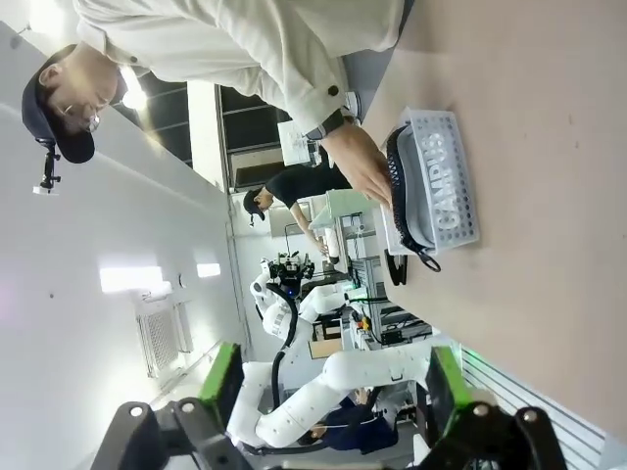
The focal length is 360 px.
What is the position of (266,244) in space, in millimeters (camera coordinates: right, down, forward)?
(-696, -32, 5997)

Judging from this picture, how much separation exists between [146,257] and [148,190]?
2.628 feet

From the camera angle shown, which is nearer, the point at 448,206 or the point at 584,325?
the point at 584,325

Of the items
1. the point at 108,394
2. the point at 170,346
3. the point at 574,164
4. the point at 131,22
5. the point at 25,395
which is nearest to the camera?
the point at 574,164

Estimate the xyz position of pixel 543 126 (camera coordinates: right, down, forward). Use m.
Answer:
(0.236, -0.120, 0.291)

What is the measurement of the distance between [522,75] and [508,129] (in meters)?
0.075

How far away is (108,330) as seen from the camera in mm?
2793

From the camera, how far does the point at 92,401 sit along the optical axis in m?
2.346

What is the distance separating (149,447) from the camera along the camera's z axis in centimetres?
8.4

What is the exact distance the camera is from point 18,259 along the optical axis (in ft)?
6.208

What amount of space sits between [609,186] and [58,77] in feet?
2.931

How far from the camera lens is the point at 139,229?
358.5 cm

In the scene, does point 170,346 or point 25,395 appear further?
point 170,346

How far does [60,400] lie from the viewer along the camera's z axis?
1984mm

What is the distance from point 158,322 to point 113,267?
2.908ft

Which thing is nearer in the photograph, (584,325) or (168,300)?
(584,325)

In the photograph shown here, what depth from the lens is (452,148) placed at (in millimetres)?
486

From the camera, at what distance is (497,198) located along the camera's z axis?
437 millimetres

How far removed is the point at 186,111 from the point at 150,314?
338.6 centimetres

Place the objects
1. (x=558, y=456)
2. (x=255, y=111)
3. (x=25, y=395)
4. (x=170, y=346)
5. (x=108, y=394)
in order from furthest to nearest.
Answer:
(x=255, y=111)
(x=170, y=346)
(x=108, y=394)
(x=25, y=395)
(x=558, y=456)

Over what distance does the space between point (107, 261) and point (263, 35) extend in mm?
3121

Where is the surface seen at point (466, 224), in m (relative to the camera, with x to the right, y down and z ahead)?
(0.233, -0.032, 0.491)

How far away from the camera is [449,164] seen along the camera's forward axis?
0.485 meters
